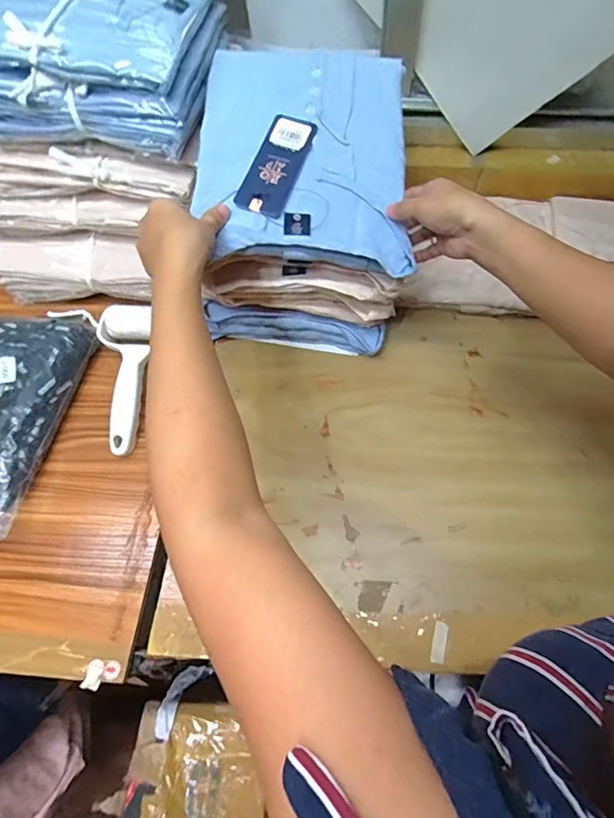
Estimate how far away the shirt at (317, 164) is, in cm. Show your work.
Edges: (302, 50), (304, 260)
True size ≈ 21.6 cm
Apparent size = sqrt((304 - 302)^2 + (260 - 50)^2) = 210 px
Focal length ≈ 440 px
Distance = focal length * true size / apparent size = 440 * 21.6 / 210 = 45.3 cm
